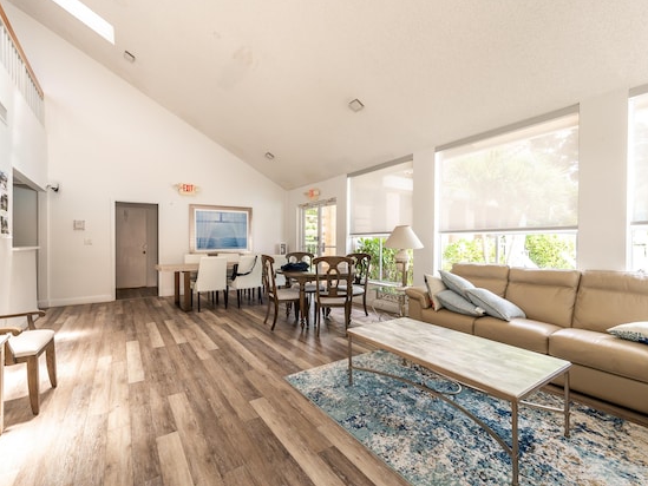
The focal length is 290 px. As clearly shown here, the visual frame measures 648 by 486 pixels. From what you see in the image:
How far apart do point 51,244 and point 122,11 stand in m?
3.86

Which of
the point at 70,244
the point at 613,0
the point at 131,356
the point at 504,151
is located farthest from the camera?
the point at 70,244

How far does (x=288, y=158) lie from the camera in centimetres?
597

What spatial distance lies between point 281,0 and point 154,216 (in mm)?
5261

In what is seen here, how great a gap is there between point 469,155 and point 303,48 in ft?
7.85

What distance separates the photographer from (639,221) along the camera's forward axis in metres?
2.63

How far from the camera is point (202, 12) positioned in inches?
132

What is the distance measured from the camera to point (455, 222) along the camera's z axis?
13.0 ft

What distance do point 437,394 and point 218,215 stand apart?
5.89 m

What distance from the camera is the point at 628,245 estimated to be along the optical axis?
2664 mm

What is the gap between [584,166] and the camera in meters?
2.85

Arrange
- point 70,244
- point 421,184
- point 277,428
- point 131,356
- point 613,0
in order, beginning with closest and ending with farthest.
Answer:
point 277,428 < point 613,0 < point 131,356 < point 421,184 < point 70,244

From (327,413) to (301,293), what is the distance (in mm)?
1934

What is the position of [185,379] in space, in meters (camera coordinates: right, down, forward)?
(-1.13, 1.12, 2.39)

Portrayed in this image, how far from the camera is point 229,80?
4.34 meters

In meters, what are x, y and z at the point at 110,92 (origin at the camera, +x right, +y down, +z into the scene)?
(-3.99, -2.81, 5.44)

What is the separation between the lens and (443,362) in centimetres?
170

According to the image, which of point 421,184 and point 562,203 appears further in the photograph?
point 421,184

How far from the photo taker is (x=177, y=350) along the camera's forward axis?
2.98m

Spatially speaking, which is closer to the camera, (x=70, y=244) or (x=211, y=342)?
(x=211, y=342)

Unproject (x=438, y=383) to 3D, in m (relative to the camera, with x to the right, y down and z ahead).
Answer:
(0.90, 1.12, 2.34)

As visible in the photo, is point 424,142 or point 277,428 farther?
point 424,142

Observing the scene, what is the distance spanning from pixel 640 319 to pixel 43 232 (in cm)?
765
